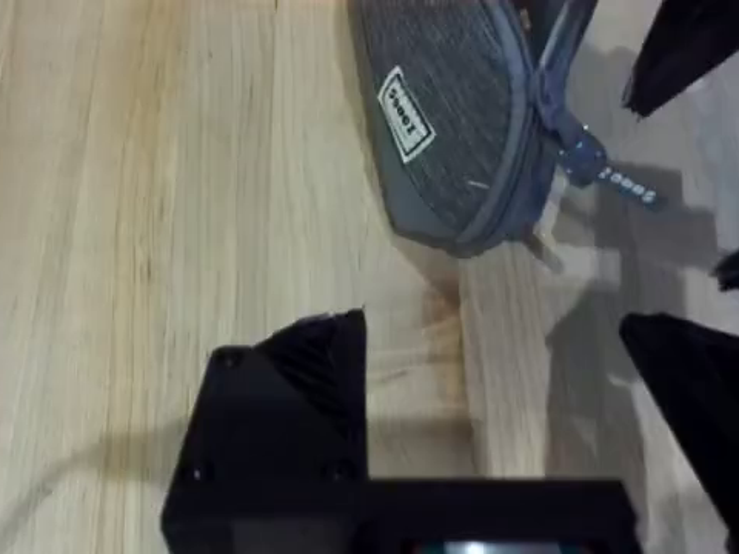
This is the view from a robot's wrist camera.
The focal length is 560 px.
The estimated distance from the wooden table near (111, 231) to the spot at pixel (291, 245) is 85 mm.
The vector from the spot at pixel (559, 205) to the blue-grey bag near (453, 119) has a length of 89 mm.
The distance from the camera to the wooden table near (111, 231) is 265 mm.
Comparing the spot at pixel (550, 45) and the spot at pixel (559, 205), the smaller distance from the camera belongs to the spot at pixel (550, 45).
The blue-grey bag near (453, 119) sits 229 mm from the camera.
Seen from the camera, the spot at pixel (413, 431) lies at a depth of 247 mm.
Of the spot at pixel (510, 120) and the spot at pixel (291, 245), the camera is farther from the spot at pixel (291, 245).
